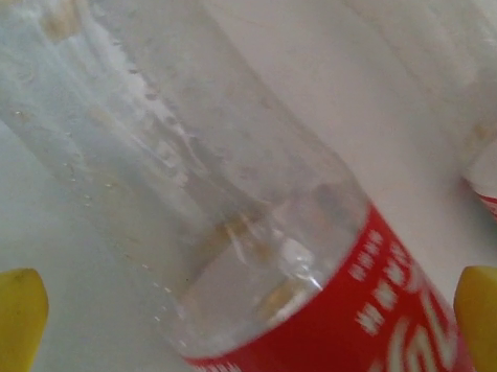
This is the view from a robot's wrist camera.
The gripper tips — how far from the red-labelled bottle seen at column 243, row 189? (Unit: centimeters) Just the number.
4.9

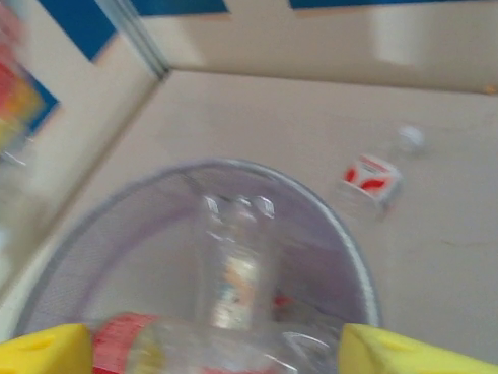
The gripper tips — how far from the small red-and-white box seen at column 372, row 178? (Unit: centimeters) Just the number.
43.7

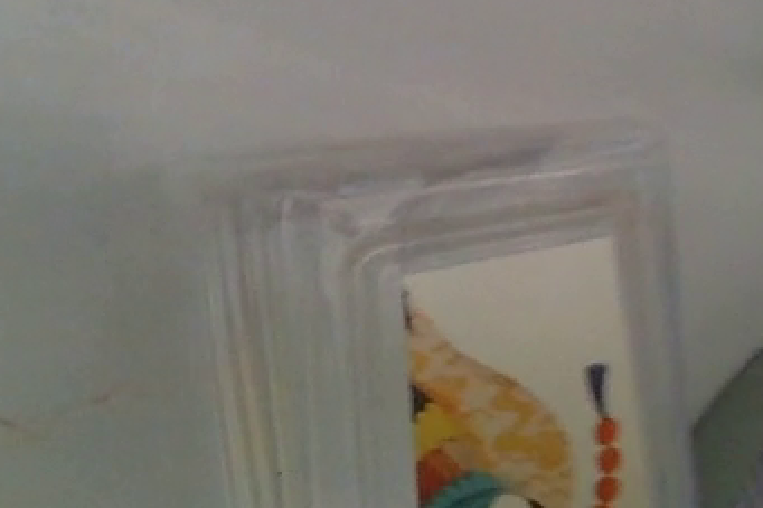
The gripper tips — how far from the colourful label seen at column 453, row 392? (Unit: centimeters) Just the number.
1.4

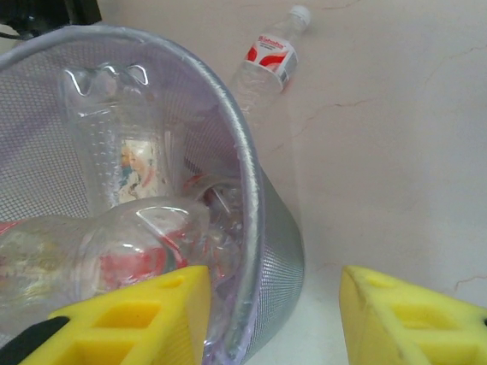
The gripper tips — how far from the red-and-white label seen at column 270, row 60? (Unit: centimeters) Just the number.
38.4

